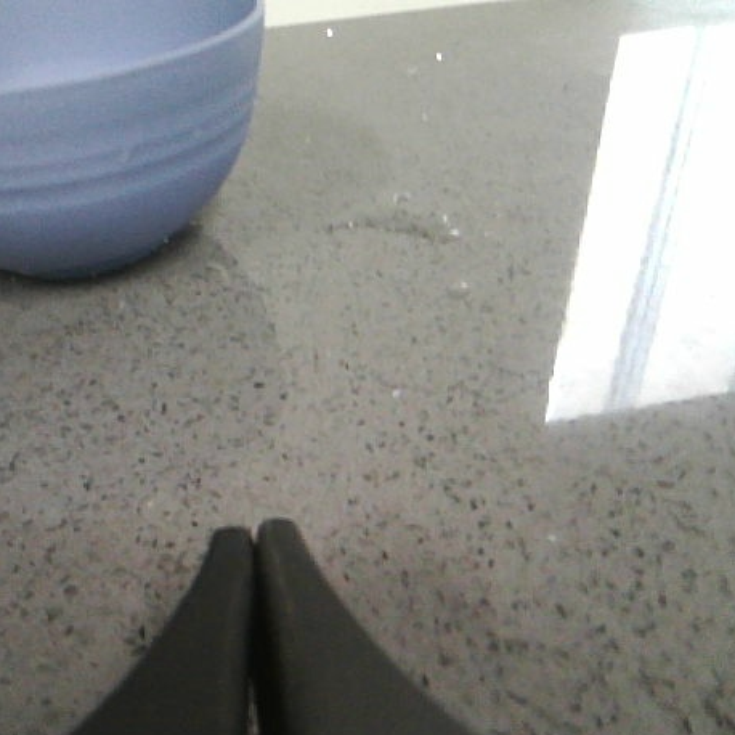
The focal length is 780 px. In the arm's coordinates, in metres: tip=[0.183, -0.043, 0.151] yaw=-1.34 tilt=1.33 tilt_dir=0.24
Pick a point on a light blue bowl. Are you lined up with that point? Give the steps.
Light blue bowl: pixel (40, 137)
Going straight down, the gripper lands at: (282, 716)
Offset right in the picture ≈ -0.051 m
Offset up in the picture ≈ 0.122 m
Picture right, in the arm's axes = (cos(yaw), sin(yaw)) = (cos(-1.34), sin(-1.34)) = (0.229, -0.973)
Picture up, in the arm's axes = (-sin(yaw), cos(yaw)) = (0.973, 0.229)
Move = offset right × picture right + offset up × picture up = -0.051 × (0.229, -0.973) + 0.122 × (0.973, 0.229) = (0.107, 0.078) m
Target = tip + move = (0.183, -0.043) + (0.107, 0.078) = (0.290, 0.035) m
Distance to move = √(0.107² + 0.078²) = 0.132 m
Lined up (within 0.02 m)? 0.132 ≥ 0.02, so no
